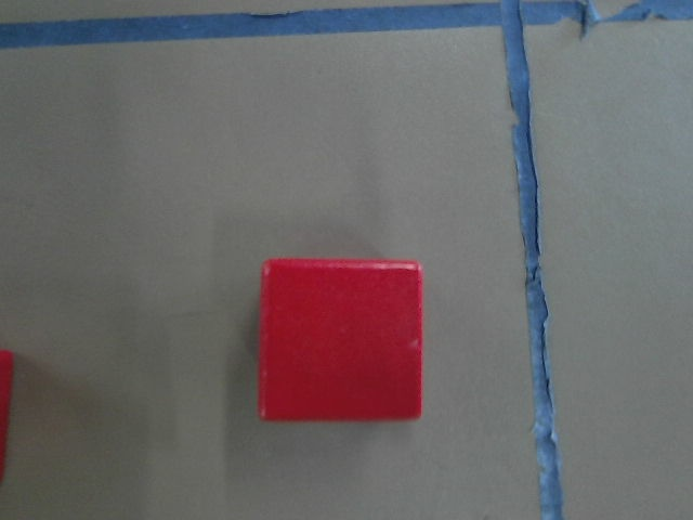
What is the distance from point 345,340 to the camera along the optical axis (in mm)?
153

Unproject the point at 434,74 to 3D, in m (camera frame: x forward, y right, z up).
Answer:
(0.210, 0.037, 0.079)

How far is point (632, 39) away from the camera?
0.216 meters

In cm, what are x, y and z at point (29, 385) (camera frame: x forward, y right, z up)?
(19.5, -12.3, -4.7)

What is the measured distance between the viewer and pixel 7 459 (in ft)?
0.633

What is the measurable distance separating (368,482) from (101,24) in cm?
21.3

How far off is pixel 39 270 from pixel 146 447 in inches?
3.19

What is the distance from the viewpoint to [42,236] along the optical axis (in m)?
0.197

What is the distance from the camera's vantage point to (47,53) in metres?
0.200

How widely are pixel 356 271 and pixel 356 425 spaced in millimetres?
78

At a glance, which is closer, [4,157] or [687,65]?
[4,157]

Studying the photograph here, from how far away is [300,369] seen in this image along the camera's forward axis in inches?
5.97

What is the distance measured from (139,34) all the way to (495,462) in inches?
8.88

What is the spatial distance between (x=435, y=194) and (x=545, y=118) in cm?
5.7

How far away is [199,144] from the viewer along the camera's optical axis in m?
0.202

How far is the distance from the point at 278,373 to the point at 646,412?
0.526 feet

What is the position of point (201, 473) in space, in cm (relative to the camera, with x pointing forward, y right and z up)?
(19.8, -5.7, -8.3)

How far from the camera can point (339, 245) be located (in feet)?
0.671

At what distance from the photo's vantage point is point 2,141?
19.7 cm
